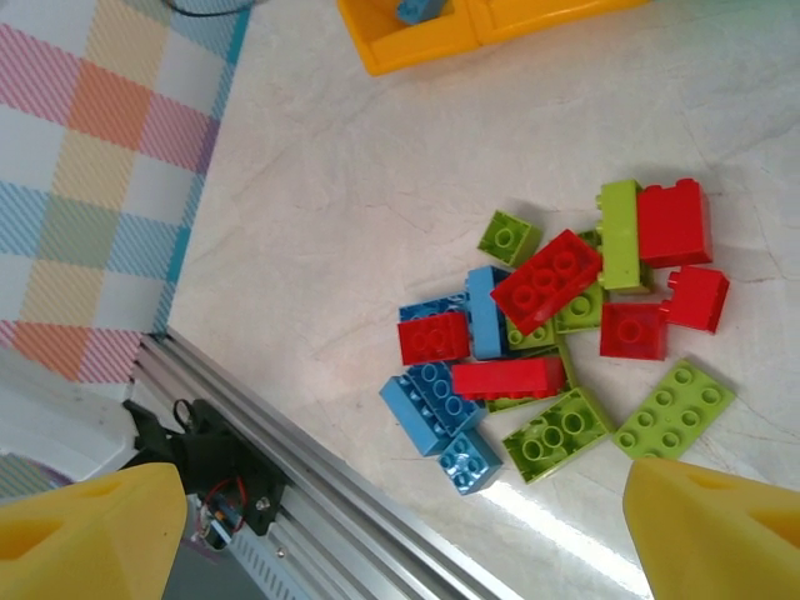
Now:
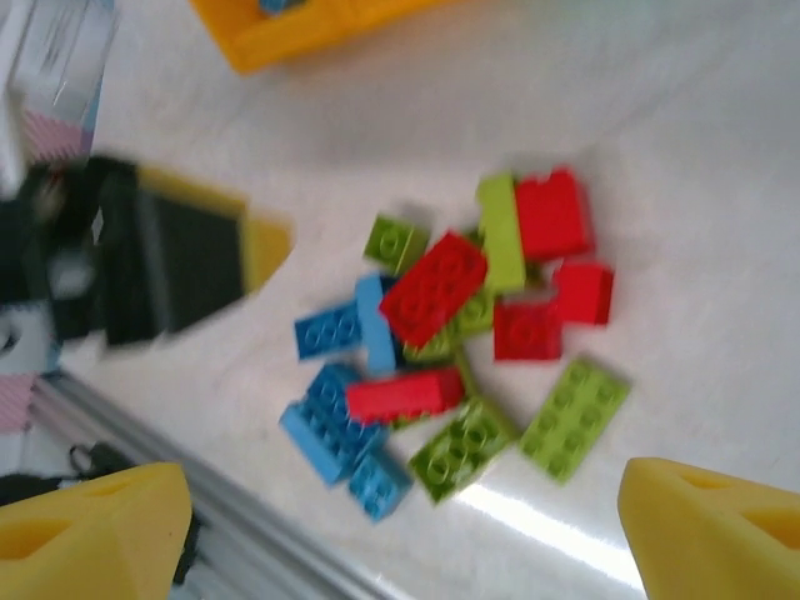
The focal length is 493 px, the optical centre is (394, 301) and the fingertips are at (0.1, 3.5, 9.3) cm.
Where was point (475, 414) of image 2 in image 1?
[573, 403]
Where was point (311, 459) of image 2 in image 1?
[407, 430]
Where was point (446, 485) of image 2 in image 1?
[539, 467]
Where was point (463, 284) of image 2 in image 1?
[575, 280]
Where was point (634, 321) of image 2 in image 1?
[746, 331]
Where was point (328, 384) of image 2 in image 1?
[430, 363]
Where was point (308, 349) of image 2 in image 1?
[412, 330]
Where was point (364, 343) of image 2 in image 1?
[471, 327]
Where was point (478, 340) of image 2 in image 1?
[581, 336]
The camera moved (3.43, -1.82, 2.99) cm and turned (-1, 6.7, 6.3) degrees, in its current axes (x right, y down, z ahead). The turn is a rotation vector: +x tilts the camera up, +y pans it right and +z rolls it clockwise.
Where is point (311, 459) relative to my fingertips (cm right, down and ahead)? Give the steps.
Same point in image 1: (407, 430)
Lens distortion: small
Corrected for the turn = (407, 430) rotated by (1, -6.7, -6.3) degrees = (363, 422)
Shift in x = 363 - 311 = 52 px
Pixels from centre = 363 - 394 = -31 px
Depth = (focal length * move right - pixels from centre * move ahead) / shift = (493 * 3.43 - (-31) * 2.99) / 52 = (1690.99 - (-92.69)) / 52 = 1783.68 / 52 = 34.3 cm
Right of the camera = (x - centre x) * depth / focal length = (311 - 394) * 34.3 / 493 = -5.8 cm
Down from the camera = (y - centre y) * depth / focal length = (459 - 301) * 34.3 / 493 = 11.0 cm
Offset = (right, down, depth) - fingertips = (-5.8, 11.0, 34.3) - (0.1, 3.5, 9.3) = (-5.9, 7.5, 25.0) cm
Would closing now pinch that exact spot? no
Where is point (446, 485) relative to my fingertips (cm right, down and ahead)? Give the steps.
Same point in image 1: (539, 467)
Lens distortion: small
Corrected for the turn = (539, 467) rotated by (1, -6.7, -6.3) degrees = (494, 440)
Shift in x = 494 - 446 = 48 px
Pixels from centre = 494 - 394 = 100 px
Depth = (focal length * move right - pixels from centre * move ahead) / shift = (493 * 3.43 - 100 * 2.99) / 48 = (1690.99 - 299) / 48 = 1391.99 / 48 = 29.0 cm
Right of the camera = (x - centre x) * depth / focal length = (446 - 394) * 29.0 / 493 = 3.1 cm
Down from the camera = (y - centre y) * depth / focal length = (485 - 301) * 29.0 / 493 = 10.8 cm
Offset = (right, down, depth) - fingertips = (3.1, 10.8, 29.0) - (0.1, 3.5, 9.3) = (3.0, 7.3, 19.7) cm
Would closing now pinch that exact spot? no
